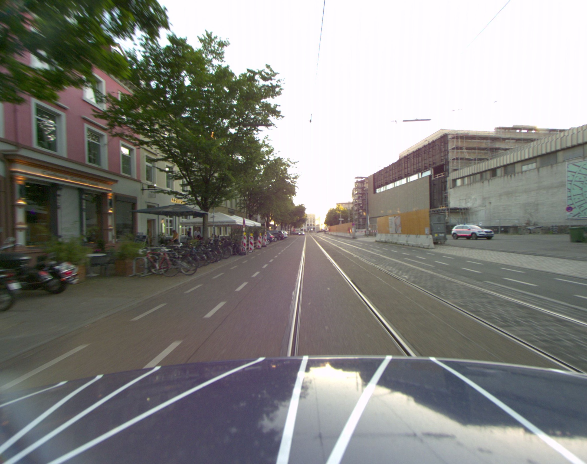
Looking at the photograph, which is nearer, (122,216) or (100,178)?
(100,178)

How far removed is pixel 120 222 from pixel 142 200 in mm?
1892

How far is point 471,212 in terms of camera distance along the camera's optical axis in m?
40.5

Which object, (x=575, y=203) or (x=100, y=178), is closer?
(x=100, y=178)

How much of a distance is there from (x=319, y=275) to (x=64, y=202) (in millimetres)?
11791

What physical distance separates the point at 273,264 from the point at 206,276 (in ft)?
11.5

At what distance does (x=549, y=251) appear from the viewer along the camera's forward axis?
12856 mm

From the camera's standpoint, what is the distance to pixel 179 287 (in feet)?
26.6

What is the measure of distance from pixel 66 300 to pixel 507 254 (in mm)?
18795

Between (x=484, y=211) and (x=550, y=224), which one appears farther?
(x=484, y=211)

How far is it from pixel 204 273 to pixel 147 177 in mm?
11644

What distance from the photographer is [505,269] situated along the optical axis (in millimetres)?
9347

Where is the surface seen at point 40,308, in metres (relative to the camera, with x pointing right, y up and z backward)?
(-5.80, -1.77, -6.00)

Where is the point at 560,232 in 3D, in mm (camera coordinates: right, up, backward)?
(29340, -93, -25473)

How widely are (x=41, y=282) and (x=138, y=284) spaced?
7.95 feet

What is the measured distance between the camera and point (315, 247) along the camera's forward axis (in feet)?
72.9

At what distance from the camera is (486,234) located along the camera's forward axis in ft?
74.8

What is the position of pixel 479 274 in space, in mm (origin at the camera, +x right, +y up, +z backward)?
(6661, -1512, -8449)

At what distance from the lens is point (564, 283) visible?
6.92 m

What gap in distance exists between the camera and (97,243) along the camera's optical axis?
1259 cm

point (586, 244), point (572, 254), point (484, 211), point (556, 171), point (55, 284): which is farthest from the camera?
point (484, 211)

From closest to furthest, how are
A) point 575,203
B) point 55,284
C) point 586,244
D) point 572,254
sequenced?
point 55,284 < point 572,254 < point 586,244 < point 575,203

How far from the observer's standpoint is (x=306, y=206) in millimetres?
58039
